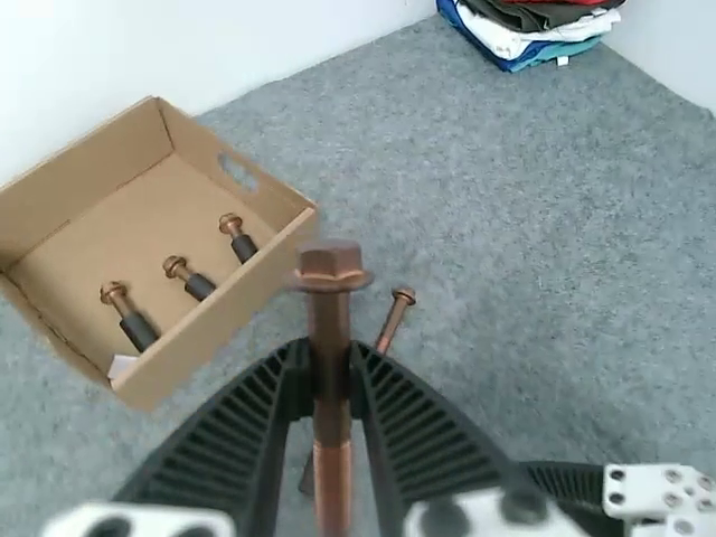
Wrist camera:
> Depth reading at the bolt at [330, 269] (centimetres)?
11.9
> Estimate, in the real 3D scene, the distance from the spot at [8, 501] to the bolt at [330, 269]. Give it in centimetres.
34.0
> Could you estimate how far the spot at [610, 172] is from the camera (centimetres)?
52.4
